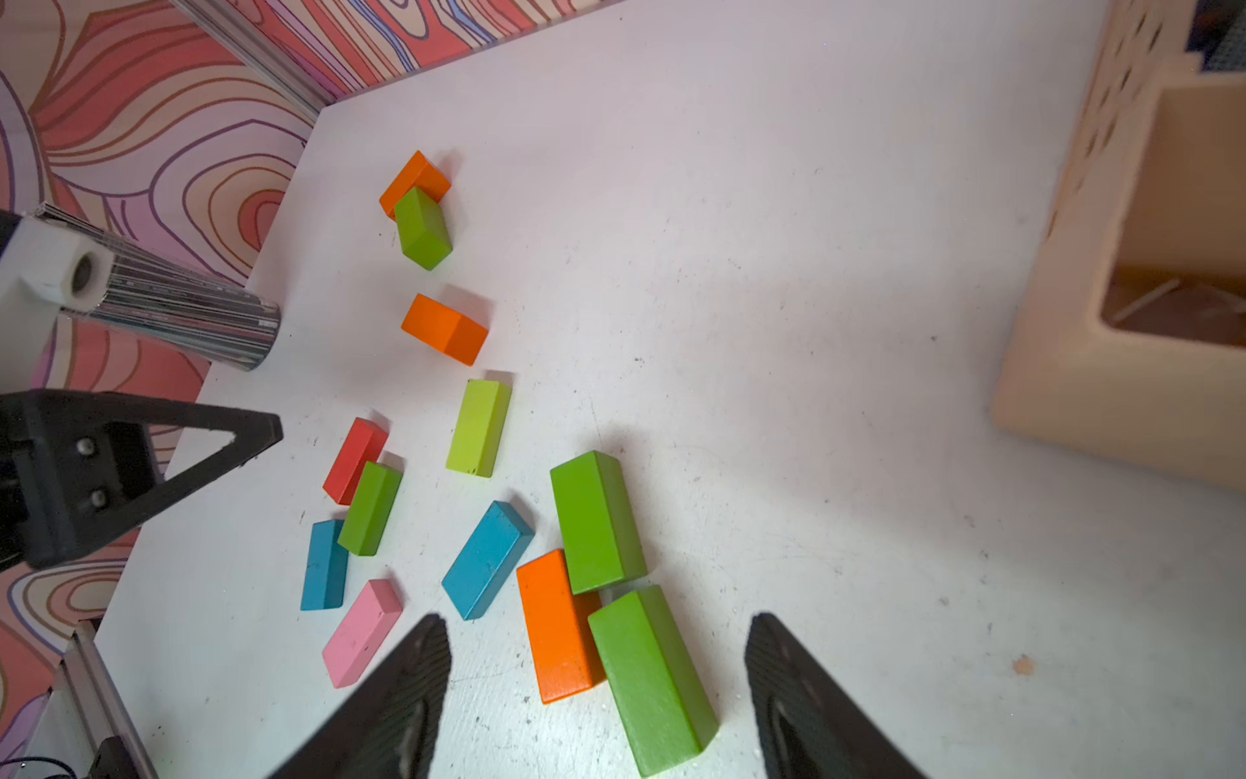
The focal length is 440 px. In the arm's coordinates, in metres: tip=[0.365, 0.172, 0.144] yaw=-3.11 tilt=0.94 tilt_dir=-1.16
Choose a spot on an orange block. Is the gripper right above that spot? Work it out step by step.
Orange block: at (559, 623)
Spot straight below the gripper: (731, 608)
Gap right in the image: about -0.077 m
Gap up in the image: about -0.008 m
Image right, in the arm's axes = (cos(yaw), sin(yaw)) = (cos(-3.11), sin(-3.11)) = (-1.000, -0.032)
Image up, in the arm's axes = (-sin(yaw), cos(yaw)) = (0.032, -1.000)
Move = gap right * image right + gap up * image up = -0.077 * (-1.000, -0.032) + (-0.008) * (0.032, -1.000) = (0.077, 0.010) m
Goal = tip + move = (0.365, 0.172) + (0.077, 0.010) = (0.442, 0.182) m
Length of the move = sqrt(0.077^2 + 0.010^2) = 0.078 m
Lined up (within 0.02 m)? 0.078 >= 0.02, so no
